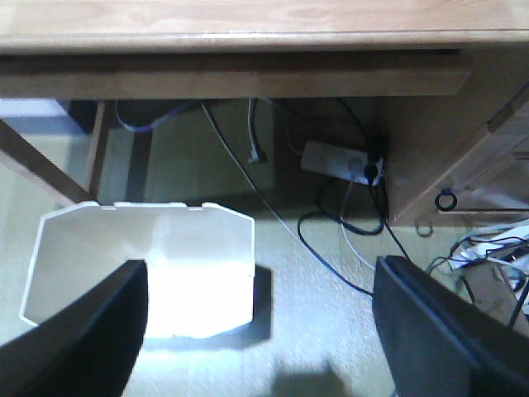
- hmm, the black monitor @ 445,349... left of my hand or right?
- Right.
